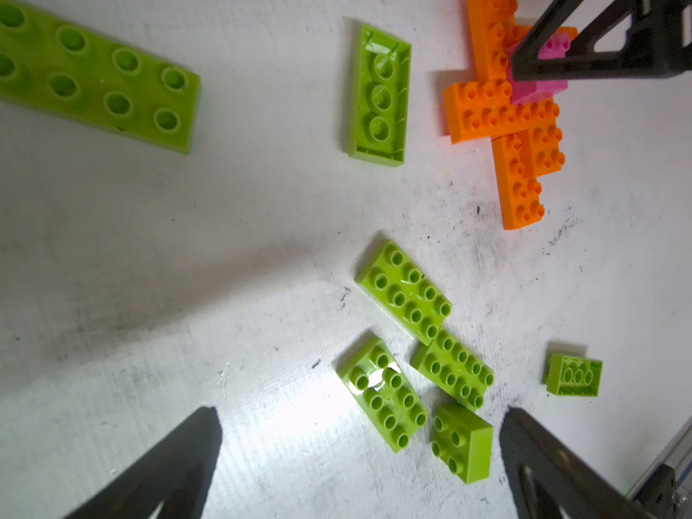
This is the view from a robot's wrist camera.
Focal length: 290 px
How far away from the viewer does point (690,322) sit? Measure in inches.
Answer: 13.9 in.
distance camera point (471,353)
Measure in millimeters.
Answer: 196 mm.
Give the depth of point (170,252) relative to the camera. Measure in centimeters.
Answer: 13.5 cm.
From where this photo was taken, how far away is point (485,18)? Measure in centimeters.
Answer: 18.0 cm.
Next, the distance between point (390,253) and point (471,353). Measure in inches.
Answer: 3.7 in.
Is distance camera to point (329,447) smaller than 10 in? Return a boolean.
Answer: True
